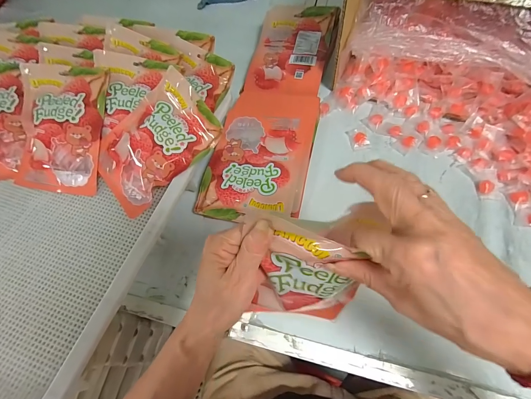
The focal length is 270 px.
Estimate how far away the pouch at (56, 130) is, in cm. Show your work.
Opposite edges: (61, 65), (61, 193)
Actual span: about 22.1 cm
Apparent span = 193 - 65 = 128 px
Distance = focal length * actual span / apparent span = 270 * 22.1 / 128 = 46.6 cm
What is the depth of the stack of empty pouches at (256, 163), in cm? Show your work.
Opposite edges: (262, 93), (236, 221)
Actual span: about 23.4 cm
Apparent span = sqrt((262 - 236)^2 + (221 - 93)^2) = 131 px
Distance = focal length * actual span / apparent span = 270 * 23.4 / 131 = 48.2 cm
